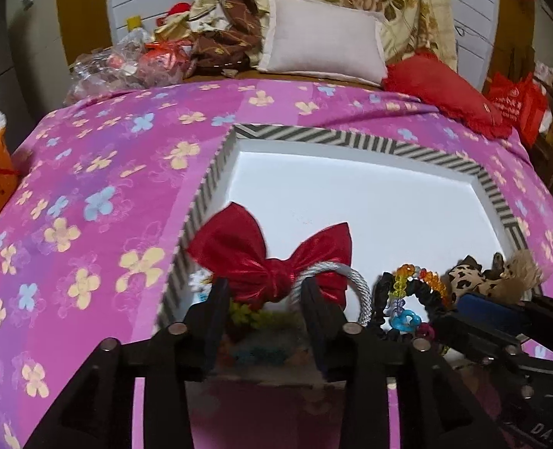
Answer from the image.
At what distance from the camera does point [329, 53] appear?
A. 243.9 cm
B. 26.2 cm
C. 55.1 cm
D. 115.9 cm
C.
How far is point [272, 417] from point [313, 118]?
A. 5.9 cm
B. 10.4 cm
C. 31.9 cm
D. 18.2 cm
C.
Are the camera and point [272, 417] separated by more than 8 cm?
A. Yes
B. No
A.
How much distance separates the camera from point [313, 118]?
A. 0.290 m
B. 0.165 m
A.
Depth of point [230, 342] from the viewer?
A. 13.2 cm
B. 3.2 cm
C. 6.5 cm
A.
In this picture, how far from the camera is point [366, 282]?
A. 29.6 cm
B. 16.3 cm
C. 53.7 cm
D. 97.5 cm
B.
